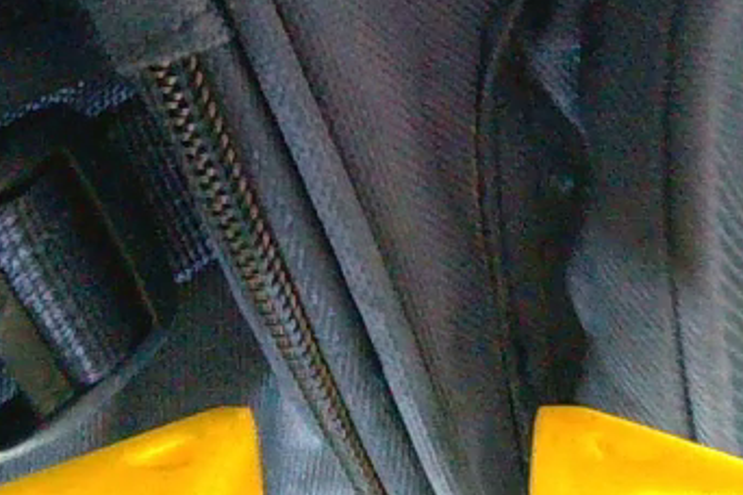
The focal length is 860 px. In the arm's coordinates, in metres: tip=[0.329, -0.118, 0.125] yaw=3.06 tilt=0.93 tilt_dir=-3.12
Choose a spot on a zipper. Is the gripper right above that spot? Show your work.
Zipper: pixel (229, 198)
Where the gripper would land: (312, 408)
Offset right in the image ≈ -0.005 m
Offset up in the image ≈ 0.029 m
Image right, in the arm's axes = (cos(yaw), sin(yaw)) = (cos(3.06), sin(3.06)) = (-0.997, 0.082)
Image up, in the arm's axes = (-sin(yaw), cos(yaw)) = (-0.082, -0.997)
Move = offset right × image right + offset up × image up = -0.005 × (-0.997, 0.082) + 0.029 × (-0.082, -0.997) = (0.003, -0.029) m
Target = tip + move = (0.329, -0.118) + (0.003, -0.029) = (0.332, -0.147) m
Length of the move = √(0.003² + (-0.029)²) = 0.029 m
Lined up (within 0.02 m)? 0.029 ≥ 0.02, so no
